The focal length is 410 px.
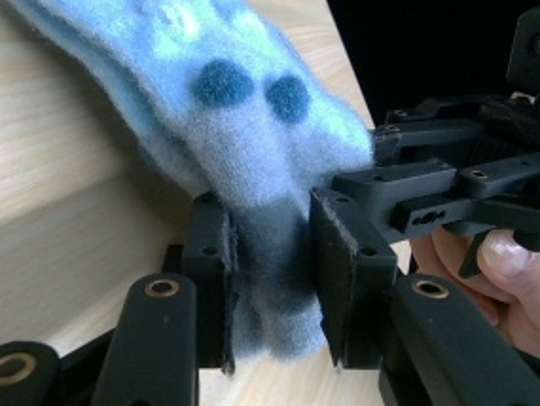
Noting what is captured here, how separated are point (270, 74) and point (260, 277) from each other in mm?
46

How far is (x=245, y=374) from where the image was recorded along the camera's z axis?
14.2cm

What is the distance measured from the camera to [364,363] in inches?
2.80

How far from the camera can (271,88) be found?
0.307 feet

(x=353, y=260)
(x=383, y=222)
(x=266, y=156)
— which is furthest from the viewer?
(x=383, y=222)

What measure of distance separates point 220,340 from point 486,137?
148 millimetres

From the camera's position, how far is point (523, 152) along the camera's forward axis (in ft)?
0.54

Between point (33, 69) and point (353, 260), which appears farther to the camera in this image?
point (33, 69)

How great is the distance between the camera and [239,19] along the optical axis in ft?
0.33

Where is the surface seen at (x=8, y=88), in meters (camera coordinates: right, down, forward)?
(-0.063, -0.027, 0.093)

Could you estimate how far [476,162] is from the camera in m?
0.18

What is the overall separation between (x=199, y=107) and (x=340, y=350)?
53mm

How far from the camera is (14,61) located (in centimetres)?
9.5

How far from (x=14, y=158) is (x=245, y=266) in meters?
0.06

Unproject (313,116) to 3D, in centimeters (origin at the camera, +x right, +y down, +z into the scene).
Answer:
(1.1, -2.1, 10.3)

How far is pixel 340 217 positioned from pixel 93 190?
0.215 feet

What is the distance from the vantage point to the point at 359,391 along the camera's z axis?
21.8 cm

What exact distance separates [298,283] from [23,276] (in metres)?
0.06

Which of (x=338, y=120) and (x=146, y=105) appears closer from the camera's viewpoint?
(x=146, y=105)

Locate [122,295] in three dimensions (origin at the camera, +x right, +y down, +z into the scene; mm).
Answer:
(-39, 24, 107)

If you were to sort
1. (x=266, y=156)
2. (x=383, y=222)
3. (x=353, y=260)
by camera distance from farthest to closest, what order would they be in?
(x=383, y=222)
(x=266, y=156)
(x=353, y=260)

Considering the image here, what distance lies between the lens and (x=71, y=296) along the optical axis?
0.09 meters

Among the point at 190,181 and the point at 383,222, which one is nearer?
the point at 190,181
